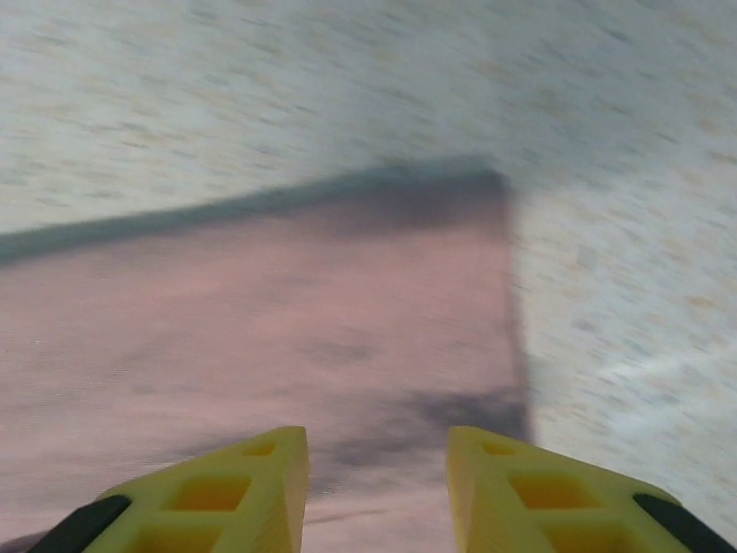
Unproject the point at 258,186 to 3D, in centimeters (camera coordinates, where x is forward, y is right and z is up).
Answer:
(15.3, -3.8, 3.2)

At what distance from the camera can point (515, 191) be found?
0.153 metres

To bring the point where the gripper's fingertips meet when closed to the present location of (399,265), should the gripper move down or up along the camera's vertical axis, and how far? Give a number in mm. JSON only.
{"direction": "up", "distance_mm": 40}

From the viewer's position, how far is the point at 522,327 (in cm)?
16.3

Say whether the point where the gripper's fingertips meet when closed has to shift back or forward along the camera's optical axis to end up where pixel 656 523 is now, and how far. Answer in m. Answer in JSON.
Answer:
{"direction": "back", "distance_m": 0.036}

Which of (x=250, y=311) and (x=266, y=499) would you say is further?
(x=250, y=311)

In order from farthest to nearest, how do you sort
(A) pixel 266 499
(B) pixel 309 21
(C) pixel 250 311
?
(C) pixel 250 311 → (B) pixel 309 21 → (A) pixel 266 499

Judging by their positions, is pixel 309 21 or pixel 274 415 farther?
pixel 274 415

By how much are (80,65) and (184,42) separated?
0.036 metres

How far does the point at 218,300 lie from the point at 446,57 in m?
0.113

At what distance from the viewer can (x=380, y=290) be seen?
0.160m

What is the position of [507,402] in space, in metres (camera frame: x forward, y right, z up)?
(0.169, 0.051, -0.046)

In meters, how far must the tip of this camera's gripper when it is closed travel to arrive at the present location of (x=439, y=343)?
0.076

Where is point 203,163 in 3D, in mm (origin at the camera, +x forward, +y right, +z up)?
(152, -56, 40)

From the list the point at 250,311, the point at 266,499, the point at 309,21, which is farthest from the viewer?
the point at 250,311

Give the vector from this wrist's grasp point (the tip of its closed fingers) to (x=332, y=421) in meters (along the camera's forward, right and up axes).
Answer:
(0.078, -0.016, -0.018)

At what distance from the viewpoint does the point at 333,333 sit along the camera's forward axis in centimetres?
16.4

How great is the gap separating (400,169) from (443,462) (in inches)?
4.40

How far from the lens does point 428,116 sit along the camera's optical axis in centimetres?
14.8

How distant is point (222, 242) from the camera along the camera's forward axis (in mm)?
157

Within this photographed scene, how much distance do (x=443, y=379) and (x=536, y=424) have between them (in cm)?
4.0

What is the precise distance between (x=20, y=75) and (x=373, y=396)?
16.2 centimetres

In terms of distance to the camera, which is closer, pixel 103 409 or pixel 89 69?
pixel 89 69

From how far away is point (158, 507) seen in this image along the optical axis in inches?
2.43

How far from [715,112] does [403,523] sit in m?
0.186

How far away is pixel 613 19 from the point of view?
141 millimetres

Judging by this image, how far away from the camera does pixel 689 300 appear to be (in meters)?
0.160
